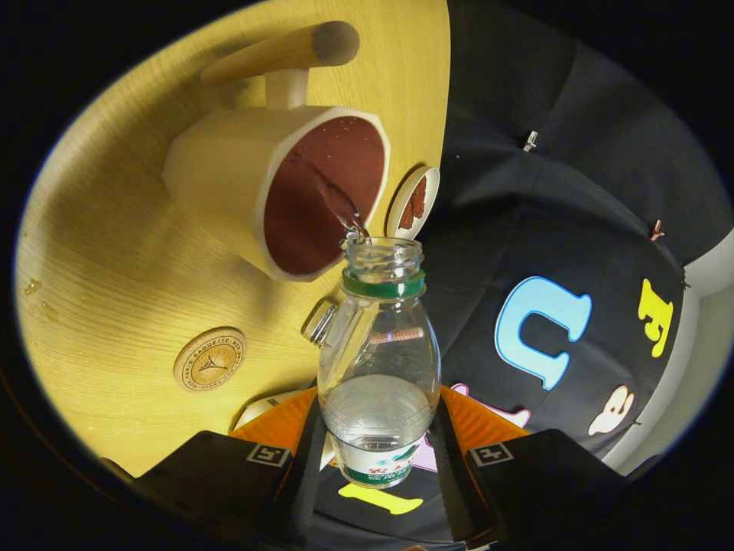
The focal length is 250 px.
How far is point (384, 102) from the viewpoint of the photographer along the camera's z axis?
0.234 metres

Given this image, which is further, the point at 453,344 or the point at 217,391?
the point at 453,344

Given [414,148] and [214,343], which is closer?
[214,343]

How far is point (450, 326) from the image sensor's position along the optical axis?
1.984ft

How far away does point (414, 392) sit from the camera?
9.0 cm

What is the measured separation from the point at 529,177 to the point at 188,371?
3.386 feet

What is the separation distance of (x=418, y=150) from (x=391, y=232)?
0.188m

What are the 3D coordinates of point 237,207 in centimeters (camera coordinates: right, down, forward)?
(-4.0, -2.4, 6.7)

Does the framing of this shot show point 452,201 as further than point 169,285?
Yes

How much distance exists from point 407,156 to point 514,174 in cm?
58.1

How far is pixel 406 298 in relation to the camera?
93 mm

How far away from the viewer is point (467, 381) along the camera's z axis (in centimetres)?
55.0

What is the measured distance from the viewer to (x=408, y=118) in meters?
0.306

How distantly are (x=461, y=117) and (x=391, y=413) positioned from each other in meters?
1.009

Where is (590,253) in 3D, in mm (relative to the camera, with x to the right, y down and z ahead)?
(743, -96, 587)

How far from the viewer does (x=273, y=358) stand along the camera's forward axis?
0.323m

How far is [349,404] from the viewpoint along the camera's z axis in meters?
0.092
